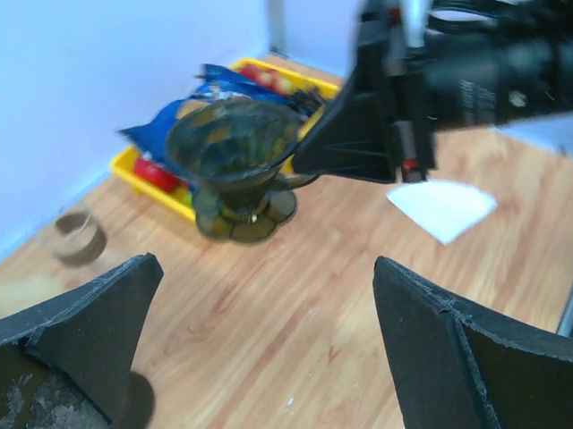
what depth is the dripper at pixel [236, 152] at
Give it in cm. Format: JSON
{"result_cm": 28.3}

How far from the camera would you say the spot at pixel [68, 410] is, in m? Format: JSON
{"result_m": 0.082}

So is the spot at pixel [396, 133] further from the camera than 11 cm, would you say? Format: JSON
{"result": true}

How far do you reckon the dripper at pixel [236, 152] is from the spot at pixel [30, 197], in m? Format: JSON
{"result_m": 0.515}

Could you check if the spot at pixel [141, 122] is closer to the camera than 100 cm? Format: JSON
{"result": true}

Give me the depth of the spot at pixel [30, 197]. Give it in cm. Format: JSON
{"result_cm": 61.9}

